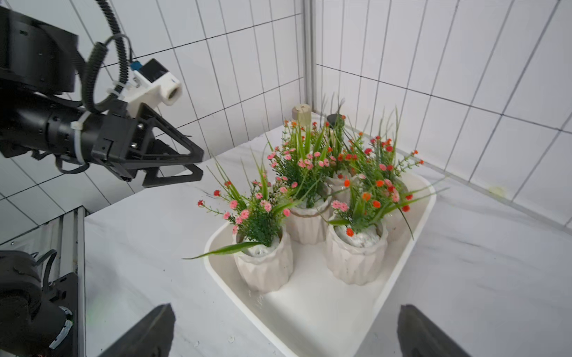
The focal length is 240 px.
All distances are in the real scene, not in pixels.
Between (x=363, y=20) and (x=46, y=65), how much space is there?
1.984 feet

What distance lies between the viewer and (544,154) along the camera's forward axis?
1.311ft

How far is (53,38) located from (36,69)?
0.105 feet

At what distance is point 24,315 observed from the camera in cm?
28.1

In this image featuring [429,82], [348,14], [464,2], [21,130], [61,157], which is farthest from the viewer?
[348,14]

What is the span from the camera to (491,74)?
1.376 feet

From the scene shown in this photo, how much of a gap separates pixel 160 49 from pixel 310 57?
1.392 ft

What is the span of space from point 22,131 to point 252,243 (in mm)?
269

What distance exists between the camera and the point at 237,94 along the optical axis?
678 millimetres

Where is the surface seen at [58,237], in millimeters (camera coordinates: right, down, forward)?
(-495, 120, 504)

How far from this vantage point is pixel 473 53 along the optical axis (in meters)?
0.429

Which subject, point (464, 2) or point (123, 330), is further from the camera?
point (464, 2)

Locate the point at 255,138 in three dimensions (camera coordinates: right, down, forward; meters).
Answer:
(-0.094, -0.113, 0.722)

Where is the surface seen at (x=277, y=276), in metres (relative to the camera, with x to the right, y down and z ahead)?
(-0.013, 0.140, 0.356)

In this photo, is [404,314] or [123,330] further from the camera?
[123,330]

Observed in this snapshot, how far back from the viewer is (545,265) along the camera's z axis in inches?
14.08

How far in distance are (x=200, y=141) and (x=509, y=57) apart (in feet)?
2.231

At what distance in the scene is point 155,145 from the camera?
0.278 metres

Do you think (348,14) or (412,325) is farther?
(348,14)

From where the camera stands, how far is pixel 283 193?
327mm

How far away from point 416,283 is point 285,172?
0.842 feet

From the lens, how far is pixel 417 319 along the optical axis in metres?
0.083

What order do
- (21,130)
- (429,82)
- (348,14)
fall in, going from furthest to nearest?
1. (348,14)
2. (429,82)
3. (21,130)
